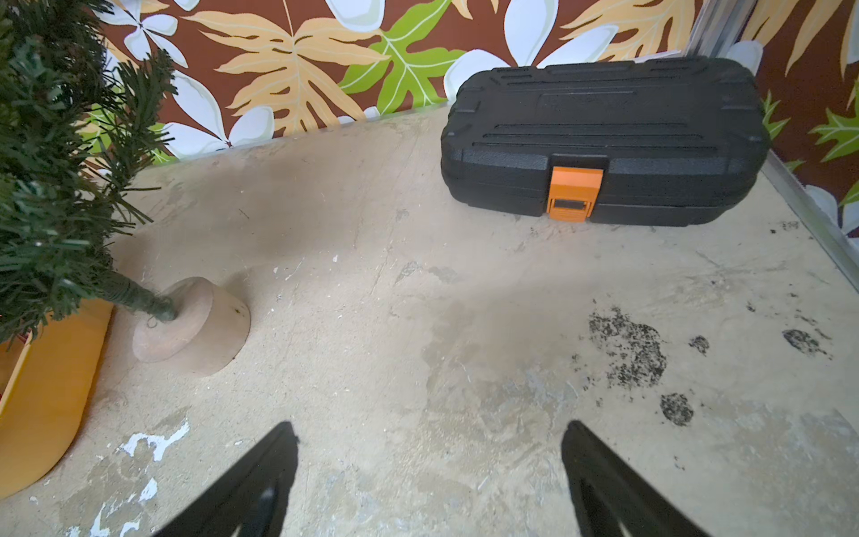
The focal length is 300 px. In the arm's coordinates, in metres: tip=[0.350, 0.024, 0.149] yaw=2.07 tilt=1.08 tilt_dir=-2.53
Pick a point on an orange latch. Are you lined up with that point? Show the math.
Orange latch: pixel (576, 189)
Where the gripper would land if lowered straight down: (472, 468)
Gap right in the picture ~ 0.104 m
Gap up in the picture ~ 0.177 m
Picture right, in the arm's axes = (cos(yaw), sin(yaw)) = (cos(2.07), sin(2.07)) = (-0.479, 0.878)
Picture up, in the arm's axes = (-sin(yaw), cos(yaw)) = (-0.878, -0.479)
Move = gap right * picture right + gap up * picture up = 0.104 * (-0.479, 0.878) + 0.177 * (-0.878, -0.479) = (-0.205, 0.007) m
New position = tip + move = (0.350, 0.024) + (-0.205, 0.007) = (0.145, 0.031) m
Length of the move = sqrt((-0.205)**2 + 0.007**2) = 0.205 m
Lined up (within 0.02 m)? 0.205 >= 0.02, so no
